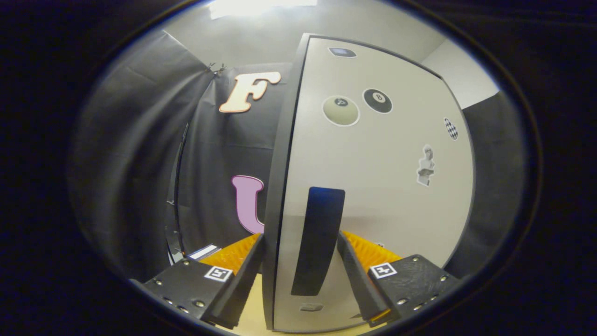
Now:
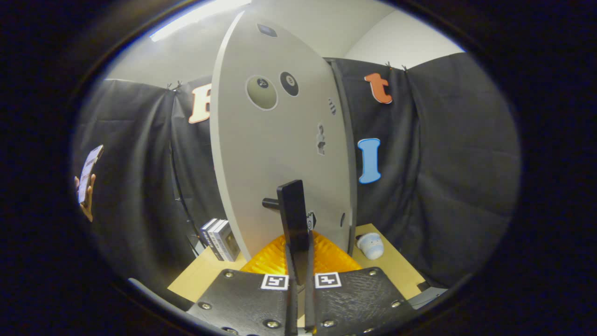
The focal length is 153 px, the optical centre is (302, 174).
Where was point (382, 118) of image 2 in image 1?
hidden
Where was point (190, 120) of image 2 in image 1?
[221, 108]
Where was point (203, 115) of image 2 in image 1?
[240, 105]
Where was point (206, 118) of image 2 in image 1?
[242, 111]
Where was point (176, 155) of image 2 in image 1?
[189, 142]
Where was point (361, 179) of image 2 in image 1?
hidden
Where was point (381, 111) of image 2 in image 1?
hidden
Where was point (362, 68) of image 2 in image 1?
hidden
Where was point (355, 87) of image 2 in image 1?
hidden
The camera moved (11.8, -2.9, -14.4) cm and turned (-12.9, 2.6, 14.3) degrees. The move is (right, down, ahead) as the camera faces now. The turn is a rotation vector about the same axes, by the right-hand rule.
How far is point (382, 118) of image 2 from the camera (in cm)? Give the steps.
Match in image 1: hidden, so can't triangulate
Depth by eye: about 74.2 cm
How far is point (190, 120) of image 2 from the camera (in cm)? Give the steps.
Match in image 1: (221, 108)
Lens distortion: too large to triangulate
Depth by eye: about 63.4 cm
